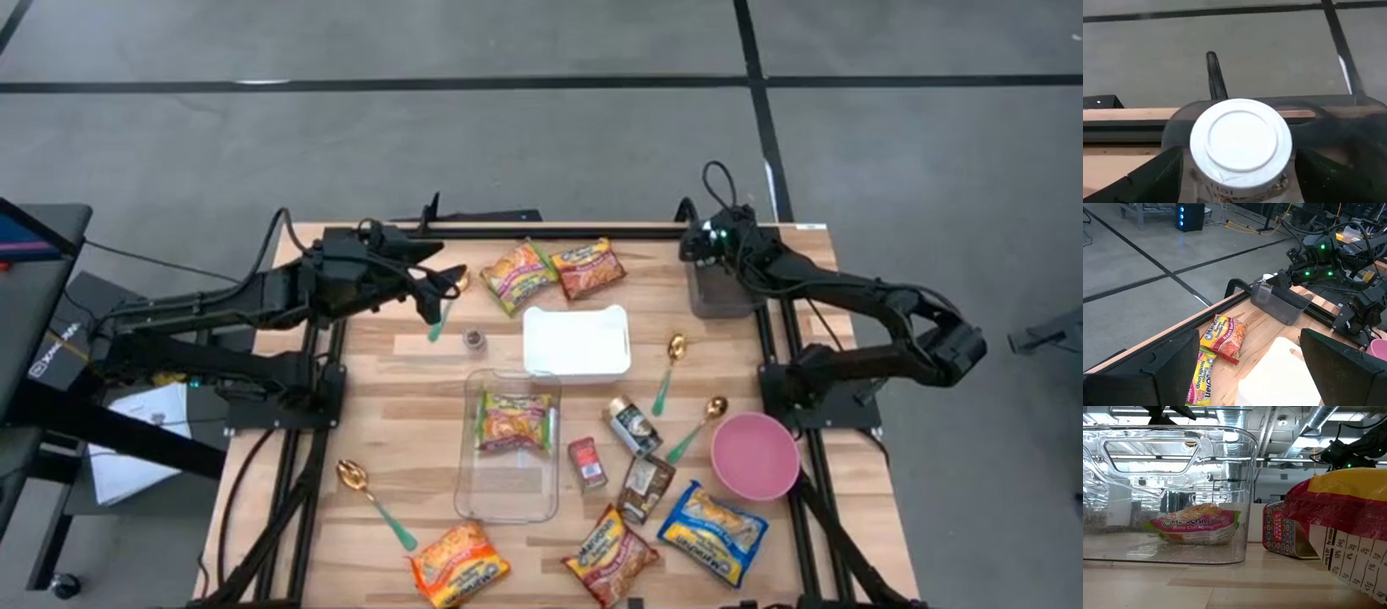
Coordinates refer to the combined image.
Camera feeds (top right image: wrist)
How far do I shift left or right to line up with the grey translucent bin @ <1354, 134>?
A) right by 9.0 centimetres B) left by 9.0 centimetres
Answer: A
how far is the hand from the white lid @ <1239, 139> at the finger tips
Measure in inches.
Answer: 0.3 inches
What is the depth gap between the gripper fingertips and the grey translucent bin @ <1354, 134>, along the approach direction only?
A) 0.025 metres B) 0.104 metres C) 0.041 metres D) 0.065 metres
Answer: D
